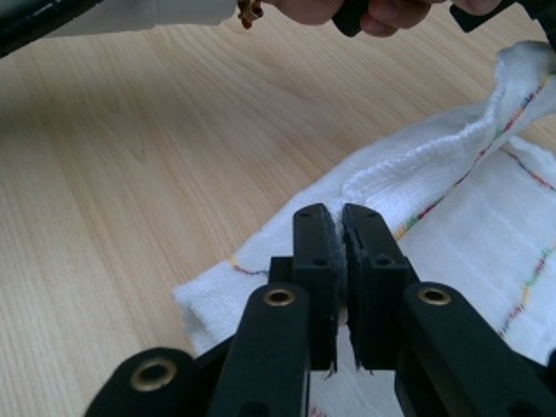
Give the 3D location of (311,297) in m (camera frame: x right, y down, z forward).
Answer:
(0.007, 0.019, 0.078)

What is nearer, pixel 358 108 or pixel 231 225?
pixel 231 225

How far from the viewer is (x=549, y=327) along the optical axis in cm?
19.3

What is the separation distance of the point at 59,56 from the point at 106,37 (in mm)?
40

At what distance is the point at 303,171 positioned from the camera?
24.2 cm

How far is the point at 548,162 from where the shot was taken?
0.26 m

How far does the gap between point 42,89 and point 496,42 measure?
16.07 inches

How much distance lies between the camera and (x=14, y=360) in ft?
0.54

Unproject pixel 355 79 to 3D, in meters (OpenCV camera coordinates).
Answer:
(0.064, -0.107, 0.307)

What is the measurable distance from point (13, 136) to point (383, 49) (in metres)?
0.29

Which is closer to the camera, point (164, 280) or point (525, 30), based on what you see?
point (164, 280)

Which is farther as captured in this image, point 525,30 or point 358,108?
point 525,30

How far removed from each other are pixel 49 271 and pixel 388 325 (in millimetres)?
174

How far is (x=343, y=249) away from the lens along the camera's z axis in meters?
0.10

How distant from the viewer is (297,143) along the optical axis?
256mm

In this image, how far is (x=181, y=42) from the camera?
31.1 cm

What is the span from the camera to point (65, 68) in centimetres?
27.8

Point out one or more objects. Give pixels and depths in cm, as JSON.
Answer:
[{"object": "cloth", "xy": [492, 226], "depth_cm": 22.6}]
